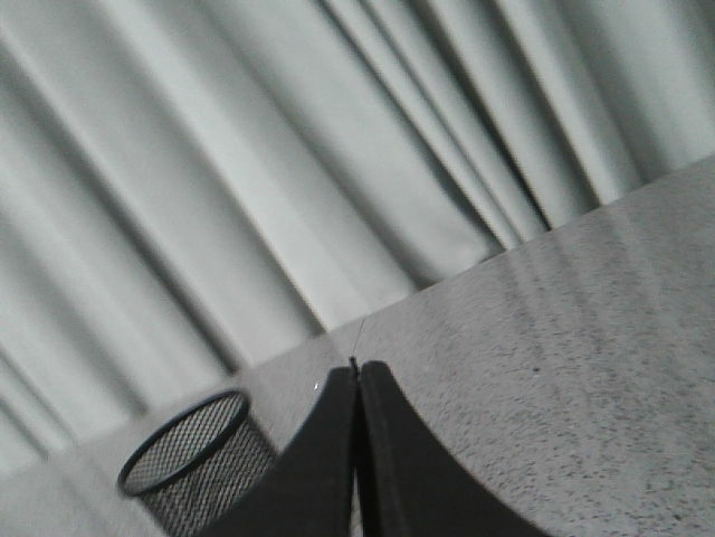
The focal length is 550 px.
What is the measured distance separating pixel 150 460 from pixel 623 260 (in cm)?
38.8

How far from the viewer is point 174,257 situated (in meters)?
0.687

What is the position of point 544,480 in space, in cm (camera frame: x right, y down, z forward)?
(9.5, 11.6, 28.7)

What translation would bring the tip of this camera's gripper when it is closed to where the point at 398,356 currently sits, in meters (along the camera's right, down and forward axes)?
(0.034, 0.062, 0.401)

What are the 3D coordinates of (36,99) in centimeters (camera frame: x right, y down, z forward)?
(-39.0, -18.9, 66.2)

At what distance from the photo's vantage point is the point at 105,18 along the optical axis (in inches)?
24.28

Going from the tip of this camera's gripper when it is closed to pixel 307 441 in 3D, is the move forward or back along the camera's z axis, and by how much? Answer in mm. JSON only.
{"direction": "back", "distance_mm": 35}

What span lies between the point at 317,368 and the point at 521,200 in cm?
29.7

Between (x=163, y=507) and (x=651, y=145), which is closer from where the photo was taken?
(x=163, y=507)

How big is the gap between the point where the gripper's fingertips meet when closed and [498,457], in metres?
0.235

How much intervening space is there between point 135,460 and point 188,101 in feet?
1.366

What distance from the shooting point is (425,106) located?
0.602 metres

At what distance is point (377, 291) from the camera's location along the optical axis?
2.178 feet

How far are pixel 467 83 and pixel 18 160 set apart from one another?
0.539m

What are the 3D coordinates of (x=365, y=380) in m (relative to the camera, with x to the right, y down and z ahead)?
(0.001, 0.023, 0.102)

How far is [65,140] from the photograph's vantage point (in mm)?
682

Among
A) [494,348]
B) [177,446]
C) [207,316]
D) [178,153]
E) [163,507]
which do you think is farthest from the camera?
[207,316]

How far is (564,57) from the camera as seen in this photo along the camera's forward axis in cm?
57.7

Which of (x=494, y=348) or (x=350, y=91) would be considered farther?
(x=350, y=91)

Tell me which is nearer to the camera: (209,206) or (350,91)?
(350,91)

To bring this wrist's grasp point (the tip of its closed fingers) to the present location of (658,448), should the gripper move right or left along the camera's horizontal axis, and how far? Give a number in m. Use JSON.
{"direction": "right", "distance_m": 0.144}

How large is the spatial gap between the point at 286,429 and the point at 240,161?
307mm

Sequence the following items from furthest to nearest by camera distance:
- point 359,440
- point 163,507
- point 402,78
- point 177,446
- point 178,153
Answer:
1. point 178,153
2. point 402,78
3. point 177,446
4. point 163,507
5. point 359,440

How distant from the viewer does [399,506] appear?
0.214ft

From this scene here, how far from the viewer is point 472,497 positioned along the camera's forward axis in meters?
0.067

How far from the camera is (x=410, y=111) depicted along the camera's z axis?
608mm

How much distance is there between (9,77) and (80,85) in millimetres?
102
